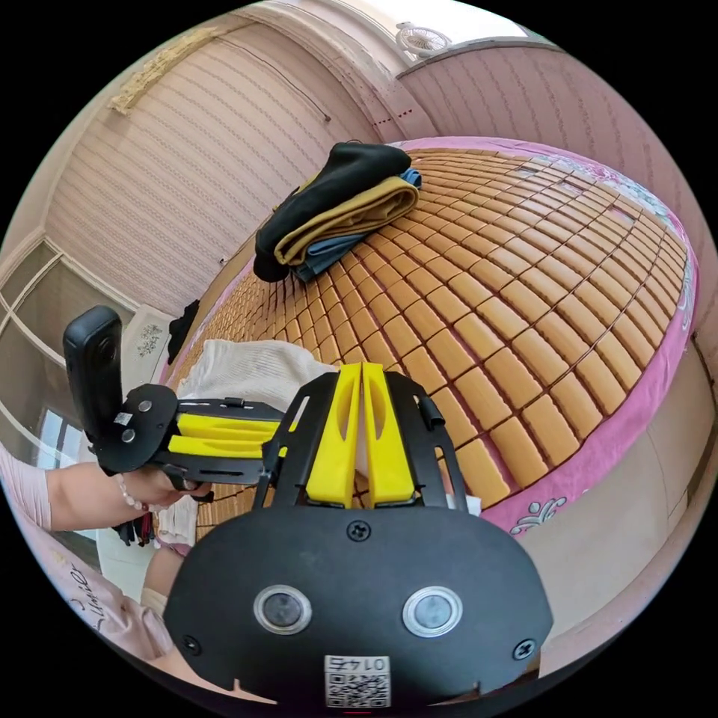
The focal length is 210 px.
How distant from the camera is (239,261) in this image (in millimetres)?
1126

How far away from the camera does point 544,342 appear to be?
0.402 ft

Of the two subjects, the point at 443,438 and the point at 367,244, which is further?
the point at 367,244

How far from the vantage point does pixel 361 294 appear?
0.874 ft

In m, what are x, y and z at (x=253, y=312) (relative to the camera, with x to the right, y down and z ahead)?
(-0.274, -0.144, 0.494)

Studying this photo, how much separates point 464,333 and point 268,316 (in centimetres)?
39.0

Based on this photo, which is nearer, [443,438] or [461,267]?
[443,438]

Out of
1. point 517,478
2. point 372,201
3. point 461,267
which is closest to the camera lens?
point 517,478

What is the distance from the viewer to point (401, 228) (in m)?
0.288

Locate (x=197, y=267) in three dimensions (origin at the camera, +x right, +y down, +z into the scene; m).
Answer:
(-1.606, -0.989, 1.570)

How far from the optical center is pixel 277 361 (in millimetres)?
305

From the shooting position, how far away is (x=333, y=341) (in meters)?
0.258

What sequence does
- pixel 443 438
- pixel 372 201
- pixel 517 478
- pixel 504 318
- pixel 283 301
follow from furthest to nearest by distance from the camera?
pixel 283 301 > pixel 372 201 > pixel 504 318 > pixel 517 478 > pixel 443 438

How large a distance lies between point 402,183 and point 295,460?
388mm

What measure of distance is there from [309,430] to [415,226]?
322mm

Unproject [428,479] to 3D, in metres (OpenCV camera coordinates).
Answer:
(0.022, 0.036, 0.061)

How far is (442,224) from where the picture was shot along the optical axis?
9.49 inches

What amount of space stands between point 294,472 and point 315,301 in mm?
302

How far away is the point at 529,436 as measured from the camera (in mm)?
107

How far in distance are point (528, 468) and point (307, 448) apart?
13.5 cm

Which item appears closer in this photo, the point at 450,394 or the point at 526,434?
the point at 526,434

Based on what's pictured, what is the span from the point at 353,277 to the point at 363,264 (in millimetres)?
27

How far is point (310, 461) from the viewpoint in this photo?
0.222 feet
